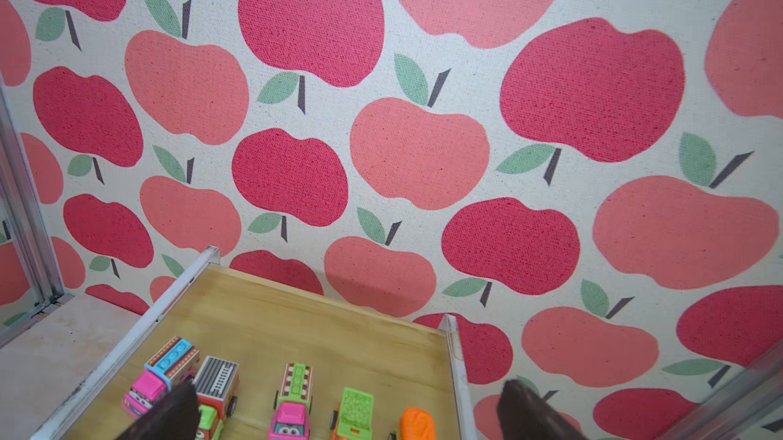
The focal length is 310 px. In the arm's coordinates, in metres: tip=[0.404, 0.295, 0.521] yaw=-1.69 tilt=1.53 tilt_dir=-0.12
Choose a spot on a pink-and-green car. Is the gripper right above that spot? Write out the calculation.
Pink-and-green car: at (289, 427)
Where the gripper would land: below the picture
Error right in the picture ≈ -0.012 m
Error up in the picture ≈ 0.071 m
Picture right, in the arm's axes = (cos(yaw), sin(yaw)) = (cos(-1.69), sin(-1.69)) = (-0.119, -0.993)
Picture up, in the arm's axes = (-sin(yaw), cos(yaw)) = (0.993, -0.119)
Move = error right × picture right + error up × picture up = -0.012 × (-0.119, -0.993) + 0.071 × (0.993, -0.119) = (0.072, 0.003) m
Target = tip + move = (0.404, 0.295) + (0.072, 0.003) = (0.476, 0.298) m
Length of the move = √(0.072² + 0.003²) = 0.072 m
Lined up (within 0.02 m)? 0.072 ≥ 0.02, so no
